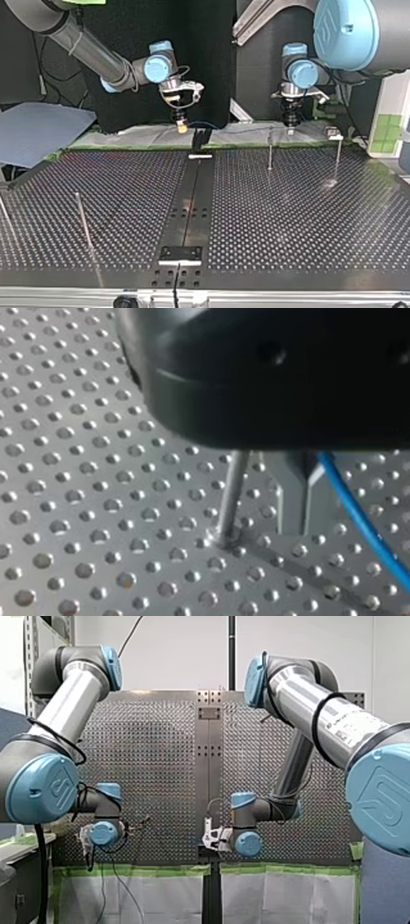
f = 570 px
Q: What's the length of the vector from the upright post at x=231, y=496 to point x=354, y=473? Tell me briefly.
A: approx 102 mm
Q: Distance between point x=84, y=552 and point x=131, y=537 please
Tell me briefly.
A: Around 24 mm, point to point.
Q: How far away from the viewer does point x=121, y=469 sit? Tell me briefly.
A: Roughly 321 mm from the viewpoint.
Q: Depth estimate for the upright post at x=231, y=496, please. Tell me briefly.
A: 270 mm.
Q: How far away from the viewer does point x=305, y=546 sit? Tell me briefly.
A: About 299 mm from the camera.
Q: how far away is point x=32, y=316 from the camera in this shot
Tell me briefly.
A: About 396 mm.
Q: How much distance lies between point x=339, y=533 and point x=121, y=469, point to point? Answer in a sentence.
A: That's roughly 125 mm.
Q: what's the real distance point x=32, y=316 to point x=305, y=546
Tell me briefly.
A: approx 236 mm
